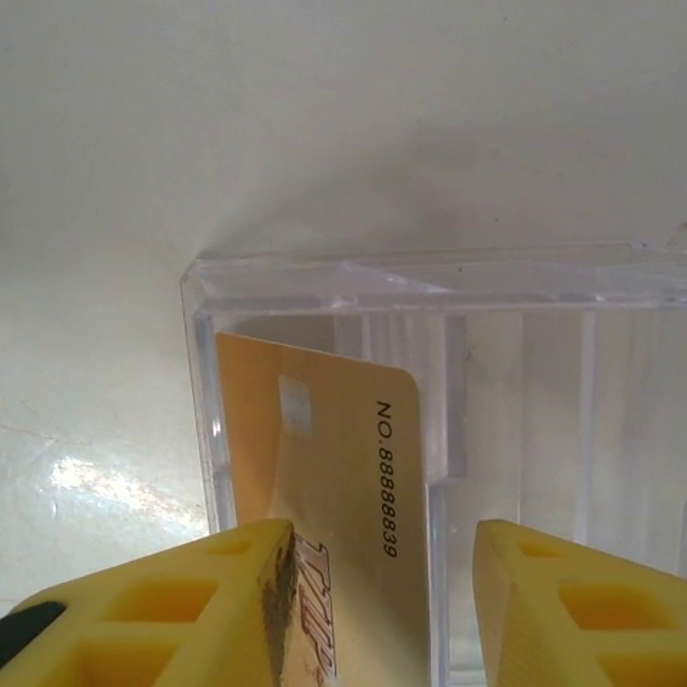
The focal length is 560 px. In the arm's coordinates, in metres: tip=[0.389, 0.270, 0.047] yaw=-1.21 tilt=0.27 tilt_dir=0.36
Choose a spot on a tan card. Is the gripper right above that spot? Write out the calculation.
Tan card: at (324, 428)
Where the gripper would land: (384, 544)
Offset right in the picture ≈ -0.009 m
Offset up in the picture ≈ 0.021 m
Picture right, in the arm's axes = (cos(yaw), sin(yaw)) = (cos(-1.21), sin(-1.21)) = (0.353, -0.936)
Picture up, in the arm's axes = (-sin(yaw), cos(yaw)) = (0.936, 0.353)
Move = offset right · picture right + offset up · picture up = -0.009 · (0.353, -0.936) + 0.021 · (0.936, 0.353) = (0.016, 0.016) m
Target = tip + move = (0.389, 0.270) + (0.016, 0.016) = (0.405, 0.286) m
Length of the move = √(0.016² + 0.016²) = 0.023 m
Lined up (within 0.02 m)? 0.023 ≥ 0.02, so no
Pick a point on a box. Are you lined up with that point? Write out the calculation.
Box: at (597, 379)
Where the gripper would land: (384, 544)
Offset right in the picture ≈ 0.046 m
Offset up in the picture ≈ 0.020 m
Picture right, in the arm's axes = (cos(yaw), sin(yaw)) = (cos(-1.21), sin(-1.21)) = (0.353, -0.936)
Picture up, in the arm's axes = (-sin(yaw), cos(yaw)) = (0.936, 0.353)
Move = offset right · picture right + offset up · picture up = 0.046 · (0.353, -0.936) + 0.020 · (0.936, 0.353) = (0.035, -0.036) m
Target = tip + move = (0.389, 0.270) + (0.035, -0.036) = (0.424, 0.234) m
Length of the move = √(0.035² + (-0.036)²) = 0.050 m
Lined up (within 0.02 m)? 0.050 ≥ 0.02, so no
